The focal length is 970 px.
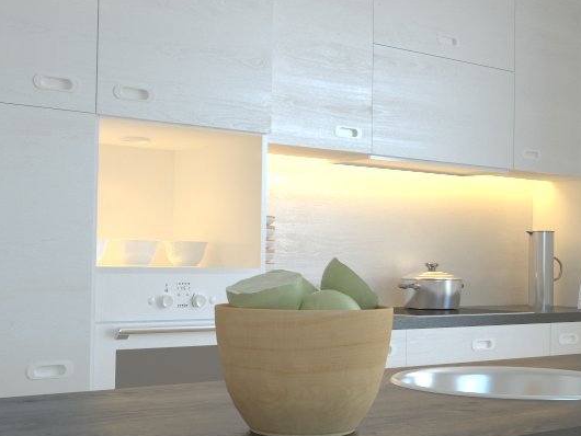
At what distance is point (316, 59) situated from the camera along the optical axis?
3473mm

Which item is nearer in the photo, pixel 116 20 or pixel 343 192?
pixel 116 20

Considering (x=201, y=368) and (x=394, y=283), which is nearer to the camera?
(x=201, y=368)

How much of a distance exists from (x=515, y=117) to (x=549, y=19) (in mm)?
512

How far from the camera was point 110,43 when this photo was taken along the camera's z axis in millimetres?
2776

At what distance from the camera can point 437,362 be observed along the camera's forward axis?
3.51 meters

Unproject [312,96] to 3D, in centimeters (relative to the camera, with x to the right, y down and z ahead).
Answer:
(8, -43, 346)

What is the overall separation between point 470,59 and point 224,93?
136cm

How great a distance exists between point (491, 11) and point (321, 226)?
115 cm

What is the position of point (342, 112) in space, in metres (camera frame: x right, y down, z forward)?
(0.19, -0.39, 3.54)

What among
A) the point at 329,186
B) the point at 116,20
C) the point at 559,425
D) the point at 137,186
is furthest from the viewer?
the point at 329,186

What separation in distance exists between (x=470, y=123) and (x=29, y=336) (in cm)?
208

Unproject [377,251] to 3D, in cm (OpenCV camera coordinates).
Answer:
(37, 14, 414)

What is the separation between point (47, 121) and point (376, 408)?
1.66 metres

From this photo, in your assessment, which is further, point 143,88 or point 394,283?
point 394,283

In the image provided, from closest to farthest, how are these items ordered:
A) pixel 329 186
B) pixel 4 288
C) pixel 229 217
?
pixel 4 288
pixel 229 217
pixel 329 186

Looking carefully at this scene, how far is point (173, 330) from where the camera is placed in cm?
286

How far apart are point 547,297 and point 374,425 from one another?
11.4 ft

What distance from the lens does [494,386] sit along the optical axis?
1751 mm

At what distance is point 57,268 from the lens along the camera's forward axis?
2.66 metres

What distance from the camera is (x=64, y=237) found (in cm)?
268

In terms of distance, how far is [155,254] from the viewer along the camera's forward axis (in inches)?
124

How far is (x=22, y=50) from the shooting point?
8.61 feet
